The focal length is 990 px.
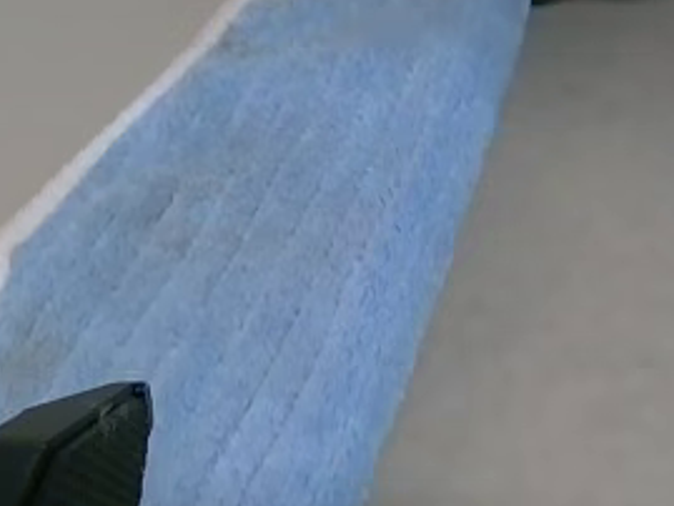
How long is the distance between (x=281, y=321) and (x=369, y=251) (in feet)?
0.09

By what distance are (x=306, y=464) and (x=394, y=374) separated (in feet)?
0.10

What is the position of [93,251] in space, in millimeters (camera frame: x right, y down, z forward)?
(-57, 0, 232)

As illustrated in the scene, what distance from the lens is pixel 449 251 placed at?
0.767 ft

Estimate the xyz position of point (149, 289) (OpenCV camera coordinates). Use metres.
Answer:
(-0.042, 0.008, 0.221)

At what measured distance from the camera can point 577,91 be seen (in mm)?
274

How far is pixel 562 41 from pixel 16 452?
24.7 centimetres

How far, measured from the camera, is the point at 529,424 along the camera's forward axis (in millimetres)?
196

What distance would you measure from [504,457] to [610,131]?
0.349 feet

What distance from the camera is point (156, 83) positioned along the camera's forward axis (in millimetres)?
283

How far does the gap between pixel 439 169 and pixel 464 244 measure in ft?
0.07

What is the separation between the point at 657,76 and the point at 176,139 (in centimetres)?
13.2

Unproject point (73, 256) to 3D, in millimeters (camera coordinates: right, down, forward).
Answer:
(-62, 1, 232)

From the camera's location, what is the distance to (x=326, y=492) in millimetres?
183

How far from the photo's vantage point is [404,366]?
209 mm

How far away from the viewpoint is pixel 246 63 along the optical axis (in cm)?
28.3

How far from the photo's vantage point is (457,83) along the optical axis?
26.9 cm

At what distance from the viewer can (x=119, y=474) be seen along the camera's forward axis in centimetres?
9.2
